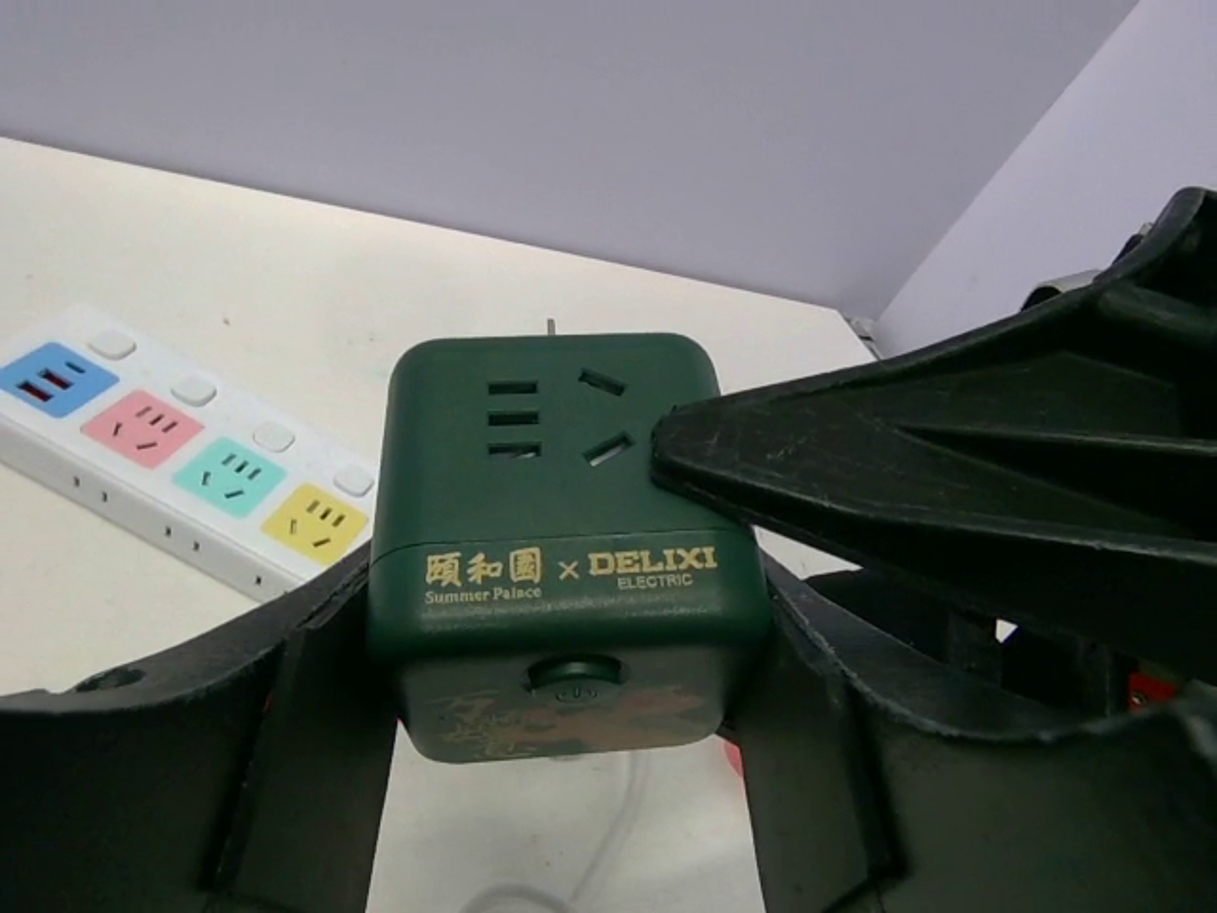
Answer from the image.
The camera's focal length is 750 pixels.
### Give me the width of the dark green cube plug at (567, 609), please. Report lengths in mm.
54 mm

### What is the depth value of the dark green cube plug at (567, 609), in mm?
98 mm

